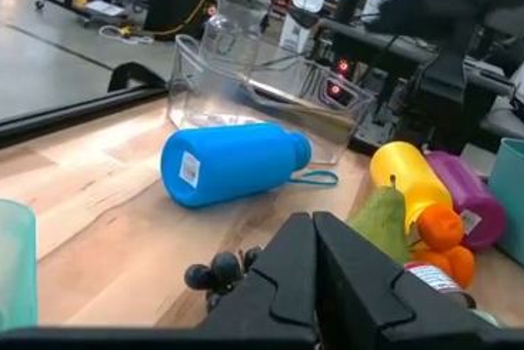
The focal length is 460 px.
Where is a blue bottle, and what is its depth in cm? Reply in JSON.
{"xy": [227, 163], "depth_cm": 43.8}
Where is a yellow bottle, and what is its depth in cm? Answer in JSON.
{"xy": [399, 160], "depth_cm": 55.6}
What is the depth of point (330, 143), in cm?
61.6
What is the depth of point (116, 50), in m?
3.57
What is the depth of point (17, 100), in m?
2.42
